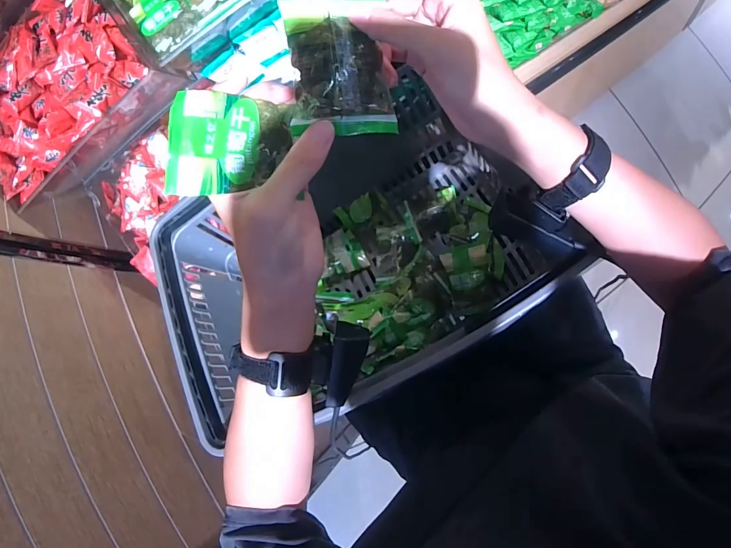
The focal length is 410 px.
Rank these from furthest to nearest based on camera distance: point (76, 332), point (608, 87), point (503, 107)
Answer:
point (608, 87) > point (76, 332) > point (503, 107)

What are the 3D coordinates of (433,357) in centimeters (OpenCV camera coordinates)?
(5.9, 7.1, 34.0)

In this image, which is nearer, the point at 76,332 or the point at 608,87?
the point at 76,332

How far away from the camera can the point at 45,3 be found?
29.4cm

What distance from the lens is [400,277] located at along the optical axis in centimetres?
59.9

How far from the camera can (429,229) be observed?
1.997 ft

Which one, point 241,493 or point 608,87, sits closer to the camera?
point 241,493

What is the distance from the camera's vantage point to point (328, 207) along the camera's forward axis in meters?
0.617

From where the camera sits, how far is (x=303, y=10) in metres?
0.210

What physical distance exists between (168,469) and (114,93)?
0.493 meters

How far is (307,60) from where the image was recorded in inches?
8.75

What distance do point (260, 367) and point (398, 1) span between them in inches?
11.07

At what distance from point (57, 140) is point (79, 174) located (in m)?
0.180

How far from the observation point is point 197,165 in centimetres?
22.9

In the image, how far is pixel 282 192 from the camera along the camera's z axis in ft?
0.744

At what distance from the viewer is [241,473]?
0.313 m

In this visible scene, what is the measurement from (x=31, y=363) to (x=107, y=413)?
4.76 inches

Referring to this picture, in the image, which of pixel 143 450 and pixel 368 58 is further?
pixel 143 450

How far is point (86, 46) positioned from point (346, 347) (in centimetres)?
46.2

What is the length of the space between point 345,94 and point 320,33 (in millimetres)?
45

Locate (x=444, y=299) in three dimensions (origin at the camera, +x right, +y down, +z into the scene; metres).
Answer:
(0.113, 0.037, 0.568)

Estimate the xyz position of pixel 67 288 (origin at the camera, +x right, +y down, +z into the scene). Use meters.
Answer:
(-0.408, 0.031, 0.452)

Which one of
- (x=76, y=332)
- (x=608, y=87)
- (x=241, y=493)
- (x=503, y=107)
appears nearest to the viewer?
(x=503, y=107)
